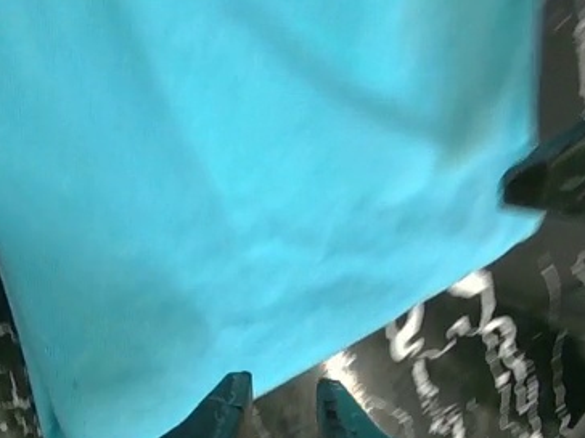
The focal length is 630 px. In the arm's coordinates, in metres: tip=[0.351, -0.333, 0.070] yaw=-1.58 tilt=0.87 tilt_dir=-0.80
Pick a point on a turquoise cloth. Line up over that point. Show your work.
Turquoise cloth: pixel (230, 137)
Going straight down, the gripper lands at: (190, 345)
Error right in the picture ≈ 0.015 m
Error up in the picture ≈ 0.057 m
Picture right, in the arm's axes = (cos(yaw), sin(yaw)) = (cos(-1.58), sin(-1.58)) = (-0.009, -1.000)
Picture up, in the arm's axes = (-sin(yaw), cos(yaw)) = (1.000, -0.009)
Move = error right · picture right + error up · picture up = 0.015 · (-0.009, -1.000) + 0.057 · (1.000, -0.009) = (0.057, -0.016) m
New position = tip + move = (0.351, -0.333) + (0.057, -0.016) = (0.408, -0.349) m
Length of the move = √(0.057² + (-0.016)²) = 0.059 m
Lined up already (within 0.02 m)? 0.059 ≥ 0.02, so no
